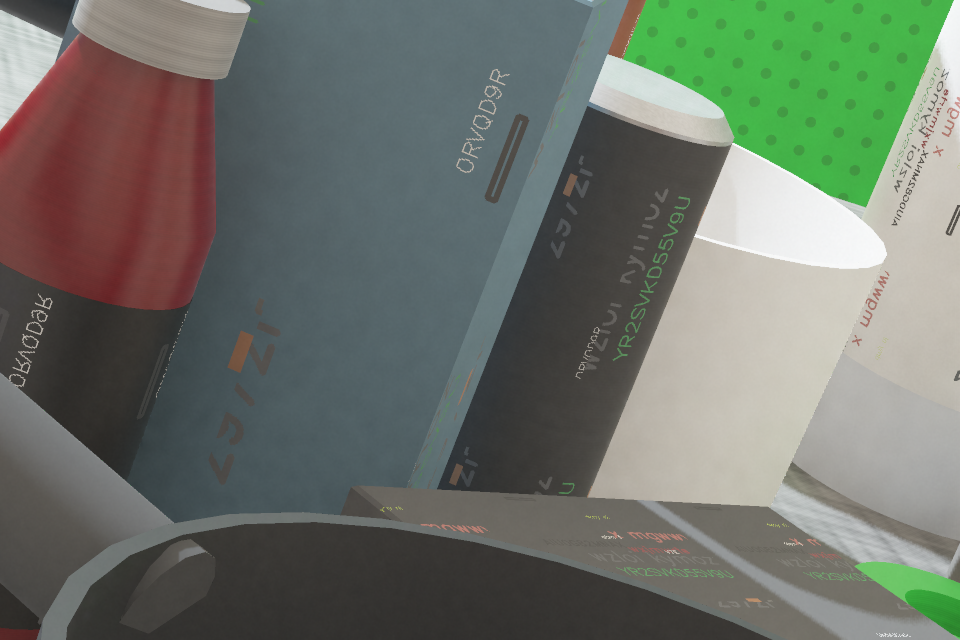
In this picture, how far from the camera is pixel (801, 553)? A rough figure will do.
around 57 centimetres
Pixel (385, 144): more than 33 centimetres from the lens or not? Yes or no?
yes
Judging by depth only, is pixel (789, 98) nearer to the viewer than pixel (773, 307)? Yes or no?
no
